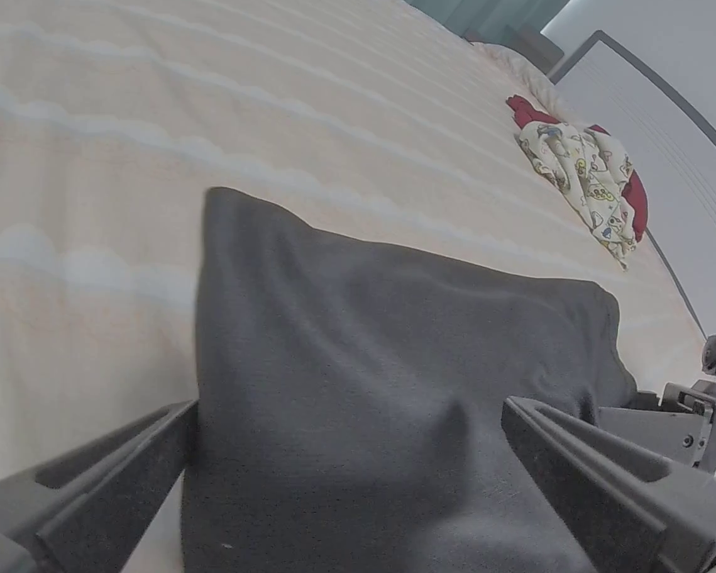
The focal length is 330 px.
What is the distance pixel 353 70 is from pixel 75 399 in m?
0.350

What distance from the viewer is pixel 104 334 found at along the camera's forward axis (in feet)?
0.298

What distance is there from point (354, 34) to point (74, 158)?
0.413 metres

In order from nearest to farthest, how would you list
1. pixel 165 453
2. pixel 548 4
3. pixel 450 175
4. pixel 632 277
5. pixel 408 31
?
pixel 165 453 < pixel 450 175 < pixel 632 277 < pixel 408 31 < pixel 548 4

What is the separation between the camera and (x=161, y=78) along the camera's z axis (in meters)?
0.154

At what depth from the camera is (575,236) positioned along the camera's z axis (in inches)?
16.03

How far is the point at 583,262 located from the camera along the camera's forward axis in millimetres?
373

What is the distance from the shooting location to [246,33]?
229mm

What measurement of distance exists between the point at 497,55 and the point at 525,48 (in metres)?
0.474

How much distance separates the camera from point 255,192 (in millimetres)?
154

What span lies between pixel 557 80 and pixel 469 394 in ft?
5.680

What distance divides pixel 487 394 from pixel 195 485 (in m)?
0.121

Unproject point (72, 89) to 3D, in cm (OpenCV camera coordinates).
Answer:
(-15.2, -10.0, 11.7)

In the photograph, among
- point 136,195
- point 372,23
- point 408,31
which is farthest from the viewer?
point 408,31

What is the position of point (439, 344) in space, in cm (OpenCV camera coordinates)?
(3.5, 2.5, 14.0)

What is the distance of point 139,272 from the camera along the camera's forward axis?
10.7 cm

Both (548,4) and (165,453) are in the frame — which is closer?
(165,453)

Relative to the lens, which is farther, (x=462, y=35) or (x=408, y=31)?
(x=462, y=35)

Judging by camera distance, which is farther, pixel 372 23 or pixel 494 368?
pixel 372 23

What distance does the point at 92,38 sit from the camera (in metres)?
0.136

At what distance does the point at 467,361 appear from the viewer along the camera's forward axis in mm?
143

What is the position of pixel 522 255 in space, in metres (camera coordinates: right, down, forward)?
(0.150, -0.026, 0.279)
